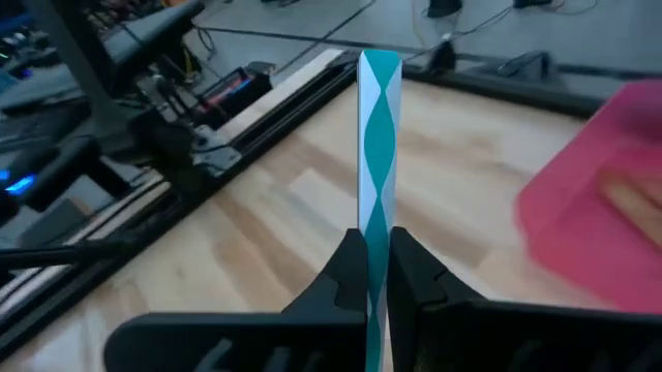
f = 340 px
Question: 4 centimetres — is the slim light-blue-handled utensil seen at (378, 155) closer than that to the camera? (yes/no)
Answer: no

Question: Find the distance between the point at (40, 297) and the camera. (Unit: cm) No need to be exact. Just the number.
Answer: 49

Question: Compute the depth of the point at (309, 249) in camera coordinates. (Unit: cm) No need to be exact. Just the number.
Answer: 39

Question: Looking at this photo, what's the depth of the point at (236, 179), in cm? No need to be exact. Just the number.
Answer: 55

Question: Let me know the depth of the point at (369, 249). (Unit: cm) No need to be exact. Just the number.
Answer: 9

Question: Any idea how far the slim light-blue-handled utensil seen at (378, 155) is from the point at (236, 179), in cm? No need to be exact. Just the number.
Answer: 48

